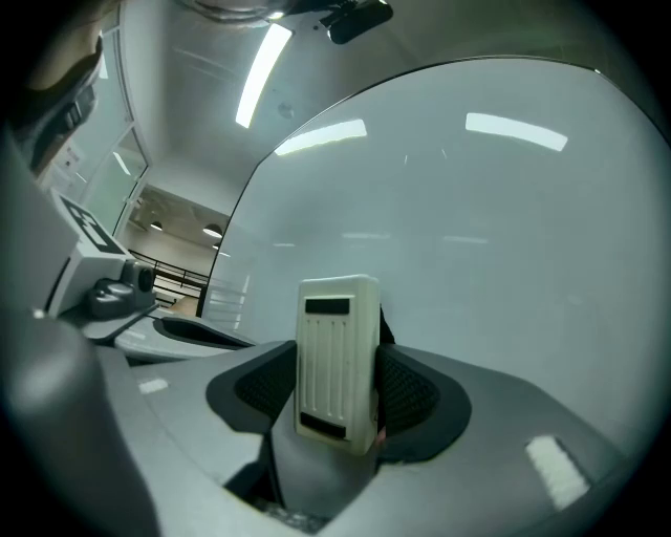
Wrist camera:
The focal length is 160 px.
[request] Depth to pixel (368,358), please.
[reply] 84 mm
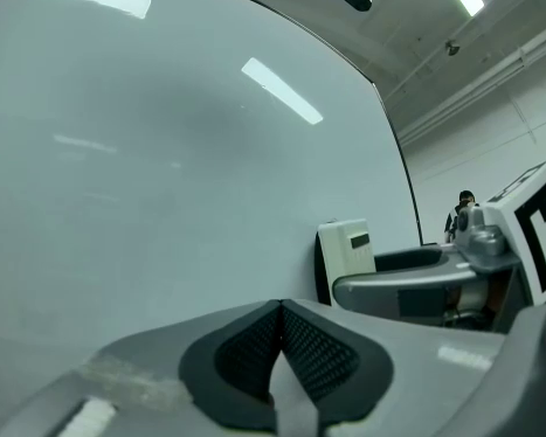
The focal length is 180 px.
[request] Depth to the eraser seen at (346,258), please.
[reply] 143 mm
